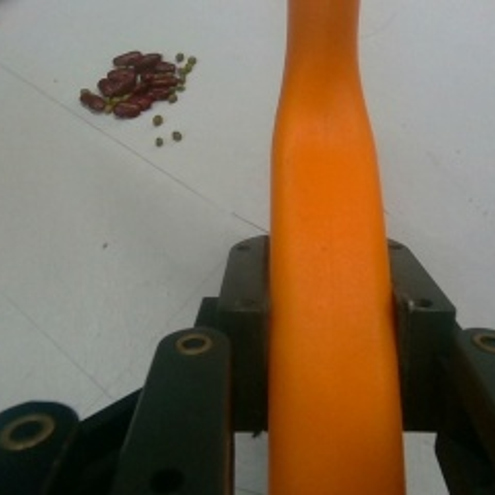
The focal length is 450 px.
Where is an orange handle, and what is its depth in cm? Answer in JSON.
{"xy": [335, 397], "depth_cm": 7.3}
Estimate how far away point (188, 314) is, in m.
0.190
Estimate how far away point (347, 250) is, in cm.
8.5
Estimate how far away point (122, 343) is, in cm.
18.6
